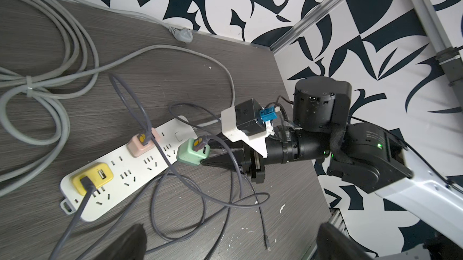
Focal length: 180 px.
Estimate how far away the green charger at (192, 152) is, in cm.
30.0
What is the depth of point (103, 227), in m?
0.282
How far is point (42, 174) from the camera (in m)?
0.256
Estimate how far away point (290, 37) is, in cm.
79.1
